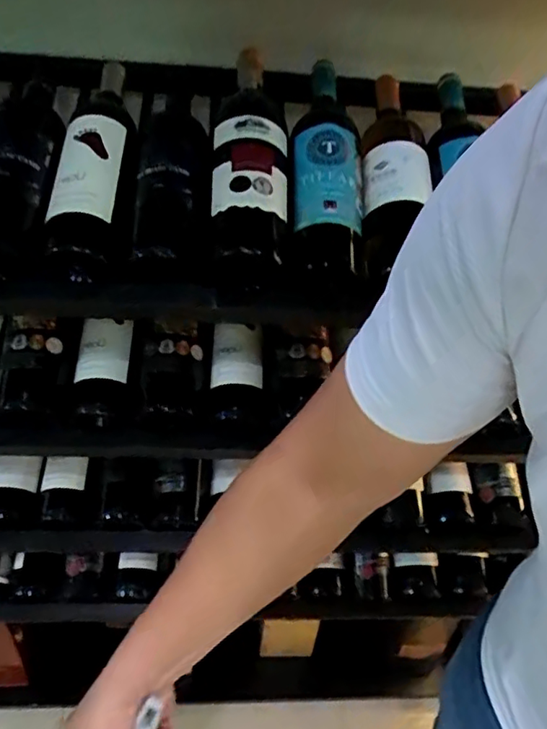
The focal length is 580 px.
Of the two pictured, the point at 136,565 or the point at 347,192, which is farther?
the point at 136,565

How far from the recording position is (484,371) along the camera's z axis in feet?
0.973

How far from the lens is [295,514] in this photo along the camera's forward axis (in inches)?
16.24

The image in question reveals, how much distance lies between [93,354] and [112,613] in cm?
50.1

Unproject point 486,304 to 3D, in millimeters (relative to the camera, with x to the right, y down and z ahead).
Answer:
(98, -27, 265)

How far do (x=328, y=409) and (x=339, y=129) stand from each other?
1.105 feet

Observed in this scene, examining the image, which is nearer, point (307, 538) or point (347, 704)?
point (307, 538)

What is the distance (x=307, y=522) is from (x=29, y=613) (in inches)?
28.02

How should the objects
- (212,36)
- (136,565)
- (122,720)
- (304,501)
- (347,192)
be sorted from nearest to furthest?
(304,501) < (122,720) < (347,192) < (212,36) < (136,565)

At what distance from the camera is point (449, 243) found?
0.271m

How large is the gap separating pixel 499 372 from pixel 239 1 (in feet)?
1.882

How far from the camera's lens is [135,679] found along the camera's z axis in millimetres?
474

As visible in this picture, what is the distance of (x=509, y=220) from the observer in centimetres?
24.4

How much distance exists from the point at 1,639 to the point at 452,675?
100.2cm

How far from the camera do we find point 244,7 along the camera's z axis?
0.676m

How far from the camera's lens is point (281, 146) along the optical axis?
59.1cm

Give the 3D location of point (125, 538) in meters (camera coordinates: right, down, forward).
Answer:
(-0.204, 0.241, 0.797)

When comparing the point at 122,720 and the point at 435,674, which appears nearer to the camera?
the point at 122,720

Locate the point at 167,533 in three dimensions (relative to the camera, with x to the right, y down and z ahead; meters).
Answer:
(-0.148, 0.236, 0.805)

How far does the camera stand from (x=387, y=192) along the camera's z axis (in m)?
0.583

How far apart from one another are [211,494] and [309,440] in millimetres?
438

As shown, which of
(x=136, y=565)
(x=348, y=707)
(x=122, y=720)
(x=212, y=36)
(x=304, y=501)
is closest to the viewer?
(x=304, y=501)

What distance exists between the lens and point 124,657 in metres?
0.470
